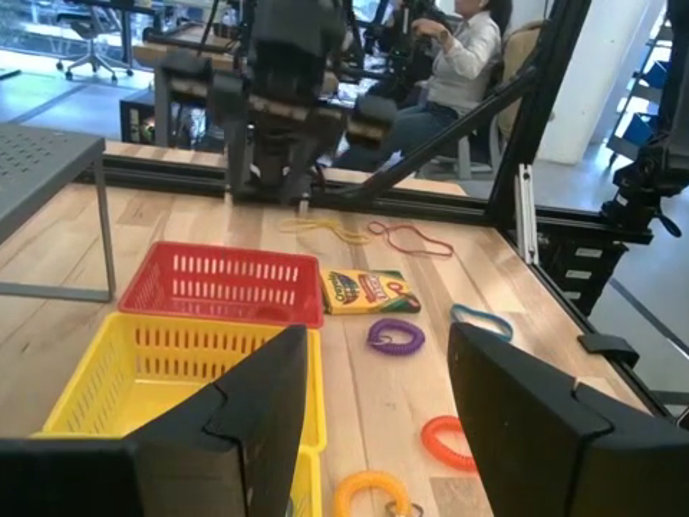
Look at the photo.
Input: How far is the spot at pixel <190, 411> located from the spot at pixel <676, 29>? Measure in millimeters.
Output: Estimated: 839 millimeters.
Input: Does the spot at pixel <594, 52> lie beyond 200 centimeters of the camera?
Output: yep
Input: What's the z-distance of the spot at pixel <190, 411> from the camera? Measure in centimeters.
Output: The depth is 6.4 centimeters.
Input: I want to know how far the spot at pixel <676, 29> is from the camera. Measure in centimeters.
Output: I'd say 65.3 centimeters.
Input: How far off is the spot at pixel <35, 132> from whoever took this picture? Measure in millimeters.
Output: It's 346 millimeters away.
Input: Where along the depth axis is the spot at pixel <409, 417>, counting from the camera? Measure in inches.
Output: Estimated at 14.5 inches.
